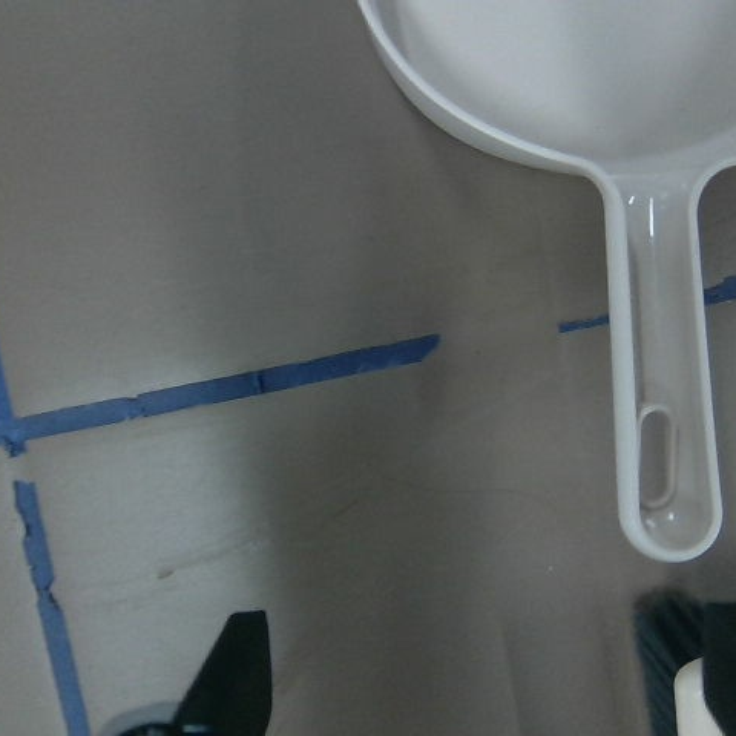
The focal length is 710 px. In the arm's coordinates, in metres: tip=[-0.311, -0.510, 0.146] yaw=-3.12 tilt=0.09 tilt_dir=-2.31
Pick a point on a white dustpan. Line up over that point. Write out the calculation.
White dustpan: at (667, 508)
Spot straight below the gripper: (434, 486)
Offset right in the image ≈ 0.070 m
Offset up in the image ≈ 0.008 m, after correcting for the viewing angle (in raw pixels, the point is below the landing spot)
Image right, in the arm's axes = (cos(yaw), sin(yaw)) = (cos(-3.12), sin(-3.12)) = (-1.000, -0.022)
Image up, in the arm's axes = (-sin(yaw), cos(yaw)) = (0.022, -1.000)
Move = offset right × image right + offset up × image up = 0.070 × (-1.000, -0.022) + 0.008 × (0.022, -1.000) = (-0.070, -0.010) m
New position = tip + move = (-0.311, -0.510) + (-0.070, -0.010) = (-0.381, -0.520) m
Distance to move = √((-0.070)² + (-0.010)²) = 0.071 m
Lined up to begin with (within 0.02 m)? 0.071 ≥ 0.02, so no
